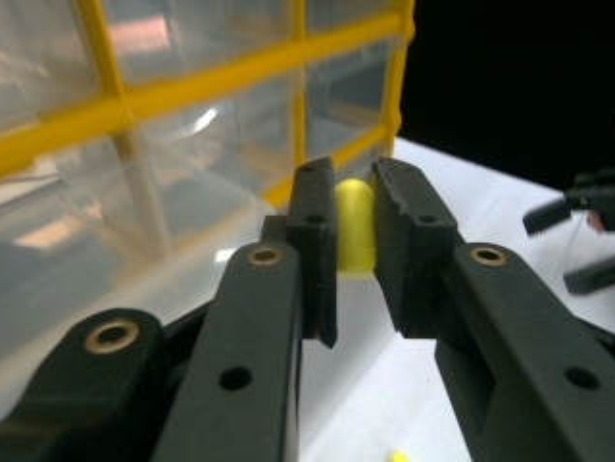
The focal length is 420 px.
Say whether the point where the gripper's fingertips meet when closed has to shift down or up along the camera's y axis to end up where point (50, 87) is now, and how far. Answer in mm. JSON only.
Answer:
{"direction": "up", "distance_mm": 52}

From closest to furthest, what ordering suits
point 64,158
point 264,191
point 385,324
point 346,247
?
point 346,247
point 64,158
point 264,191
point 385,324

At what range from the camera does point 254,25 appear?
0.233 metres

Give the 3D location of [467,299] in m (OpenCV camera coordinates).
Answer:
(0.028, 0.012, 0.071)

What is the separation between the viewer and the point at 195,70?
8.44 inches

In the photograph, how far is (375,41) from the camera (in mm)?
316

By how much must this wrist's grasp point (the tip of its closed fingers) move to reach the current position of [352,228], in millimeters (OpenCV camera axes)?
(2, 4, -7)

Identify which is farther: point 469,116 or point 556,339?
point 469,116

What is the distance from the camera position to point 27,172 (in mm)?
175

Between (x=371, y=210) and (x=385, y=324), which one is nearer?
(x=371, y=210)

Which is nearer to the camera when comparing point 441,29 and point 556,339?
point 556,339

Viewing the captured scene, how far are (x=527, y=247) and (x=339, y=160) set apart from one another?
0.790 ft

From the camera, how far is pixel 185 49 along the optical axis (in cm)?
20.6

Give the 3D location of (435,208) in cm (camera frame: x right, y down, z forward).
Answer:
(2.7, -0.5, 8.7)

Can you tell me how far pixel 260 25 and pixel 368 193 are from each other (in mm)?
174

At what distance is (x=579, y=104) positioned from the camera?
35.55 inches

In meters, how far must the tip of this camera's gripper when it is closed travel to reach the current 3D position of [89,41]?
0.137

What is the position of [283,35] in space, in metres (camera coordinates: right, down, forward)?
(-0.014, -0.117, 0.251)

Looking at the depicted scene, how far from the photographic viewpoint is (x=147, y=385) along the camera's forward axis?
5.9 centimetres

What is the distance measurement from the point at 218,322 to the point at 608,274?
1.100ft

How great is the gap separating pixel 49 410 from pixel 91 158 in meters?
0.166

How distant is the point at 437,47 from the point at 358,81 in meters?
0.849

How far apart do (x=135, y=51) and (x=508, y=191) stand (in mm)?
476

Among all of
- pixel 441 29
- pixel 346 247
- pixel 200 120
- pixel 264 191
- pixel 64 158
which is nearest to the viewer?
pixel 346 247

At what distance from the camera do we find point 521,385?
53mm

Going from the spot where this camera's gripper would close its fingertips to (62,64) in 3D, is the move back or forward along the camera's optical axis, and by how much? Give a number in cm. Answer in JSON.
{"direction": "forward", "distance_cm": 6.1}

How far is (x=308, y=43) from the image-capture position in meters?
0.265
